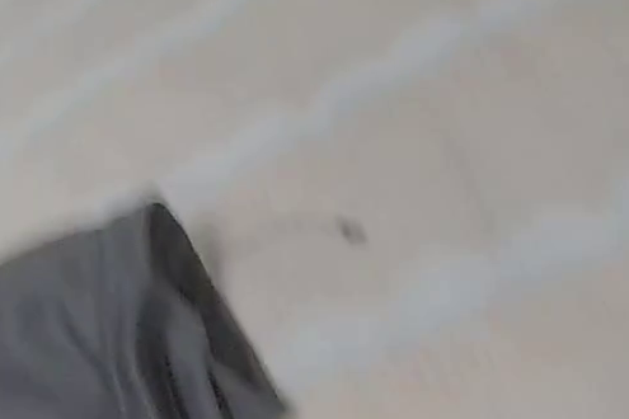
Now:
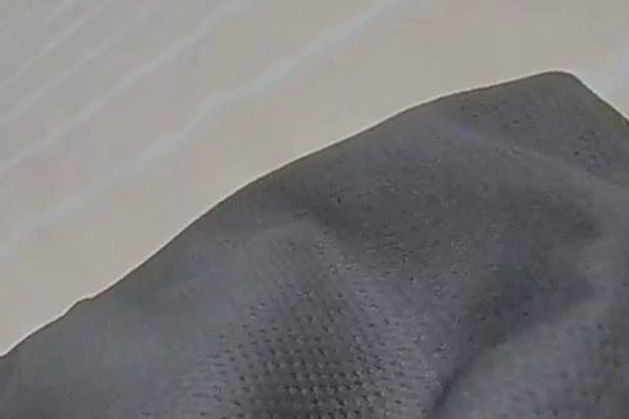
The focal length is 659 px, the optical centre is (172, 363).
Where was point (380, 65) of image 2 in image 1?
[76, 142]
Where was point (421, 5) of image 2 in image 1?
[111, 87]
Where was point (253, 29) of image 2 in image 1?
out of view
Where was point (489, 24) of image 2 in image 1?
[155, 109]
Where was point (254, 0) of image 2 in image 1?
out of view
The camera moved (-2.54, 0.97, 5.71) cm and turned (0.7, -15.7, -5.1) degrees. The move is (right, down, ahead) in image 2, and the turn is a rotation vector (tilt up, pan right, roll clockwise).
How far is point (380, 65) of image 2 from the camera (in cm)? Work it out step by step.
Same point in image 1: (76, 142)
Lens distortion: too large to triangulate
Depth ≈ 18.3 cm
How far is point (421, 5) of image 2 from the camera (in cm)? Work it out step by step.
Same point in image 1: (111, 87)
Lens distortion: too large to triangulate
Depth ≈ 18.3 cm
